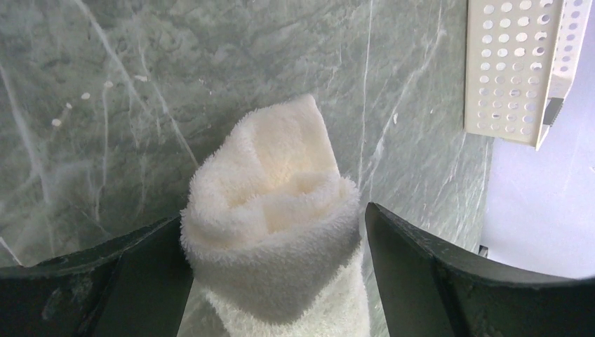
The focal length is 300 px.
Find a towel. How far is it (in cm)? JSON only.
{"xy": [271, 239], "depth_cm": 10.8}
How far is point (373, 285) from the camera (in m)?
0.312
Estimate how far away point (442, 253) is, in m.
0.083
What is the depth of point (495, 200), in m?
0.621
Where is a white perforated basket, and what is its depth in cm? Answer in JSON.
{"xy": [525, 33], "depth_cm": 29.8}
